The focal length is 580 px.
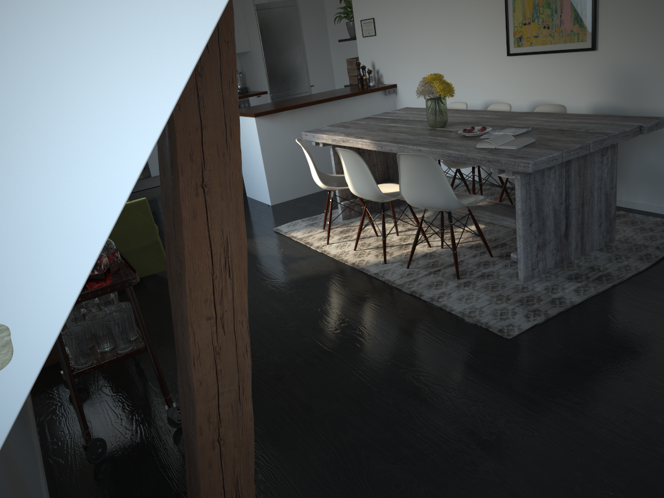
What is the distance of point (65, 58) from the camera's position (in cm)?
60

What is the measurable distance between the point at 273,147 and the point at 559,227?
3.08 meters

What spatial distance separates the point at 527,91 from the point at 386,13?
196 cm

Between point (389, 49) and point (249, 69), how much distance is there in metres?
2.76

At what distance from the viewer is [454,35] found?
5.22m

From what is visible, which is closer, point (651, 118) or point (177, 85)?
point (177, 85)

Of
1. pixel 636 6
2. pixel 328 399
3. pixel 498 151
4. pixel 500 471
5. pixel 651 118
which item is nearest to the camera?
pixel 500 471

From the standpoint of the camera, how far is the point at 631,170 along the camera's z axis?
4.14 metres

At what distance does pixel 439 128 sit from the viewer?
4.02 metres

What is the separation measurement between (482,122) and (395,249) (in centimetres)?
106

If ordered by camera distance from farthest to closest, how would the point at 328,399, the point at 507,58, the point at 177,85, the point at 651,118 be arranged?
the point at 507,58, the point at 651,118, the point at 328,399, the point at 177,85

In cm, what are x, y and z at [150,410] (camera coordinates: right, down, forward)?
(-84, 74, 266)

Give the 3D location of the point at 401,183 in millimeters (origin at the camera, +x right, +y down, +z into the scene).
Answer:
(427, -403, 3554)

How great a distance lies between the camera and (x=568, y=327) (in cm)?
281

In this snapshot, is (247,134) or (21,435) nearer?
(21,435)

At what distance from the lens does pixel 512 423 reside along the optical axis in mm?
2216

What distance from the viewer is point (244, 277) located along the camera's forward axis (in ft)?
4.50

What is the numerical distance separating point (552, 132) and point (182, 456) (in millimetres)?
2623

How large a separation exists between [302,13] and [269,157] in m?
3.25

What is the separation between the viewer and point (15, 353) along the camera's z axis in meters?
0.64

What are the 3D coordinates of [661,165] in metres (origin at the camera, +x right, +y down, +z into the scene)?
(2.26, -0.57, 3.94)

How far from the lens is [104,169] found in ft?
2.11

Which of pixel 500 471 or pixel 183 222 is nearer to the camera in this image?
pixel 183 222
